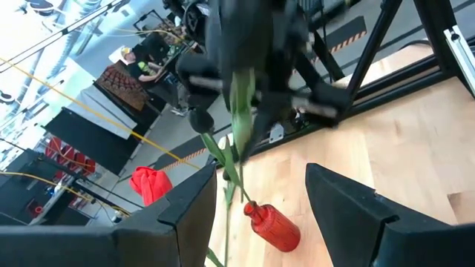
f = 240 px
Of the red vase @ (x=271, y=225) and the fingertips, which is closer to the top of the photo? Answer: the fingertips
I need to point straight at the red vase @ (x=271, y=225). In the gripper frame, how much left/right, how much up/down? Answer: 4.6 centimetres to the right, then 24.1 centimetres down
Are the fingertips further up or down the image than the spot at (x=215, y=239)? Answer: up
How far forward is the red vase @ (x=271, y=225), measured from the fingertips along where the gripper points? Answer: ~25.4 centimetres
